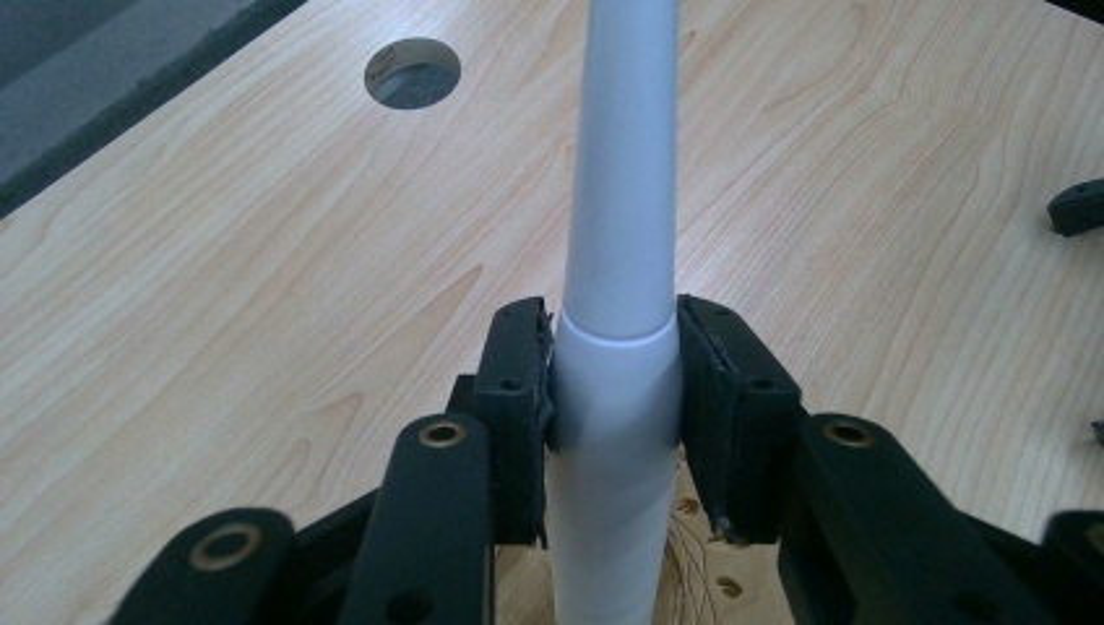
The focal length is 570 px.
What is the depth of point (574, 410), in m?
0.093
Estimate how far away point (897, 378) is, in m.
0.219
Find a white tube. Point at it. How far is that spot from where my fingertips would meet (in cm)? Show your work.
Where the fingertips would meet: at (600, 350), depth ~ 11.4 cm
White tube: at (615, 368), depth ~ 8.8 cm
Ahead = object depth - fingertip depth = 8.8 - 11.4 = -2.6 cm
Right of the fingertips ~ 0.0 cm
Down from the fingertips ~ 0.1 cm
Straight-line distance = sqrt(ahead**2 + right**2 + down**2) = sqrt((-2.6)**2 + 0.0**2 + 0.1**2) = 2.6 cm
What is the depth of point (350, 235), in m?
0.249
